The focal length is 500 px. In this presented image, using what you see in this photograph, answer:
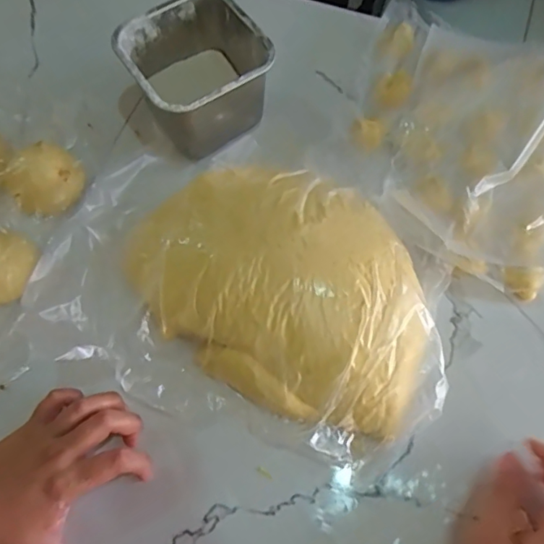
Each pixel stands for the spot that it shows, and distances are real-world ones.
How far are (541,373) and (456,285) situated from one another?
0.319 feet

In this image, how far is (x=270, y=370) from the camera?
379mm

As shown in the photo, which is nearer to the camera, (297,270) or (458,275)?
(297,270)

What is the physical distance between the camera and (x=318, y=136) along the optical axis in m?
0.477

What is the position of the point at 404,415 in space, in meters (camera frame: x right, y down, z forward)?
(0.098, 0.106, 0.373)

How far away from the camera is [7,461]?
360 mm

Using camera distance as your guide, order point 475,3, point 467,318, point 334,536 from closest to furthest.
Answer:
point 334,536, point 467,318, point 475,3

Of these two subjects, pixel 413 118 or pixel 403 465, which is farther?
pixel 413 118

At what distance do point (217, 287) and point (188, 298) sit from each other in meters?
0.025

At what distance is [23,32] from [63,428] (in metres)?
0.471

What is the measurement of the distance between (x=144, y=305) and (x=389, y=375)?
19.4 cm

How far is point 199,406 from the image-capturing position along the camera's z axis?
39.6 centimetres

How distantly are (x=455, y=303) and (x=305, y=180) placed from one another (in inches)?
6.61

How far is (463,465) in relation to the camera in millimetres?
383

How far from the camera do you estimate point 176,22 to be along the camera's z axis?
0.460 meters

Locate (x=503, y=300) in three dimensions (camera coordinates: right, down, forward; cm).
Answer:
(20.1, 2.5, 43.7)

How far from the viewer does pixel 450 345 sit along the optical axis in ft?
1.392

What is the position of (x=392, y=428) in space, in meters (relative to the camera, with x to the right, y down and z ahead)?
(0.090, 0.116, 0.375)

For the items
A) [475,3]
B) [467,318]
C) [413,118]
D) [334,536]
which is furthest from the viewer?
[475,3]

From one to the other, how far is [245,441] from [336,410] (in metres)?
0.078

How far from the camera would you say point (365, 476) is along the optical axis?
0.384 meters

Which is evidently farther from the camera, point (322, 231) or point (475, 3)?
point (475, 3)

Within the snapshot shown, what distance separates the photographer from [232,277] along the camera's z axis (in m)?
0.384
